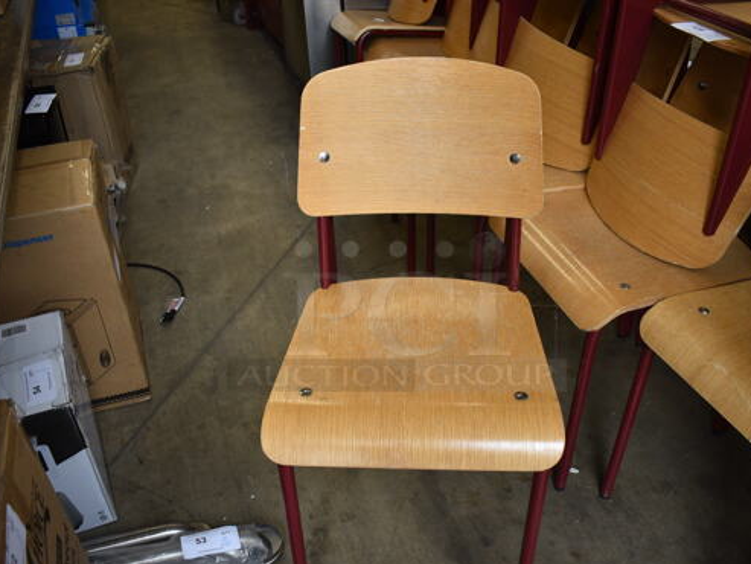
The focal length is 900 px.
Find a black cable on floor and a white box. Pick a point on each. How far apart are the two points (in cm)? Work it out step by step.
Black cable on floor: at (172, 302), depth ≈ 200.4 cm
White box: at (54, 412), depth ≈ 135.1 cm
Gap in the image plane ≈ 17.2 cm
Depth gap = 200.4 - 135.1 = 65.3 cm
Total distance = √(gap in the image plane² + depth gap²) = √(17.2² + 65.3²) = 67.5 cm
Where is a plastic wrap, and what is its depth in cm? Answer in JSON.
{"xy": [174, 557], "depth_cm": 141.9}
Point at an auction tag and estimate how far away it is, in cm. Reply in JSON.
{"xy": [15, 555], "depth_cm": 101.8}
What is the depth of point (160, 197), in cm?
246.9
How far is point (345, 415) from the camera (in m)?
1.163
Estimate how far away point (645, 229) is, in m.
1.476
